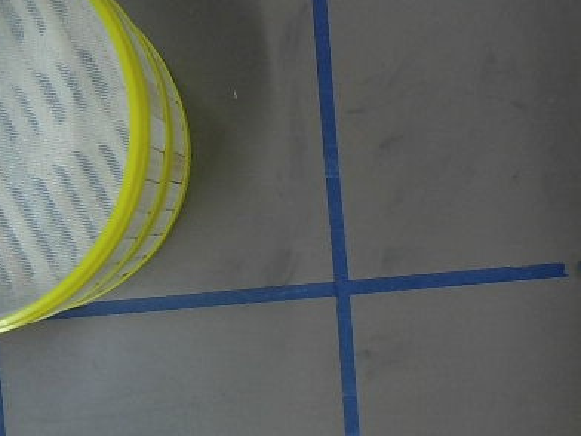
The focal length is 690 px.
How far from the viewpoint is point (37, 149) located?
388 mm

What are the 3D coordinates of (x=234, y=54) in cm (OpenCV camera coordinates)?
(-3.7, -11.0, 46.9)

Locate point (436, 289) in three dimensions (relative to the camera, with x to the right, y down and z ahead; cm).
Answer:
(10.0, 4.9, 46.5)

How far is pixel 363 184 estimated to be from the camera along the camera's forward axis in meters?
0.466

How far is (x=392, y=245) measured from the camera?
46.6 cm

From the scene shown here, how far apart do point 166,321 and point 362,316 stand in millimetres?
134

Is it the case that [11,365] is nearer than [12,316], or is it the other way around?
[12,316]

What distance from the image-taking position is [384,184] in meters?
0.466

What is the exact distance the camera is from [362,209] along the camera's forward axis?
1.531ft

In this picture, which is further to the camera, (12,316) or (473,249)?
(473,249)

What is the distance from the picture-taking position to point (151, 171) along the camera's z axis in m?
0.372

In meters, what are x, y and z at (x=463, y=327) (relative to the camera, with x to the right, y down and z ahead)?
(0.119, 0.075, 0.465)

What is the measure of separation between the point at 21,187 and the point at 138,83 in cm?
9.7

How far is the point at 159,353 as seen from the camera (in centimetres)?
47.1

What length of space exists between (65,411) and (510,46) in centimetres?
39.3

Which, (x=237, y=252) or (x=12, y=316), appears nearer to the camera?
(x=12, y=316)

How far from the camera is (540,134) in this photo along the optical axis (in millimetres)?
462

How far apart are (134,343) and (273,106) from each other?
18.8 cm

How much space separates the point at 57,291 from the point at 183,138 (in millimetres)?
142

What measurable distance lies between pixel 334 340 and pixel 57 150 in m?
0.216

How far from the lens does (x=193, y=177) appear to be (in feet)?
1.541
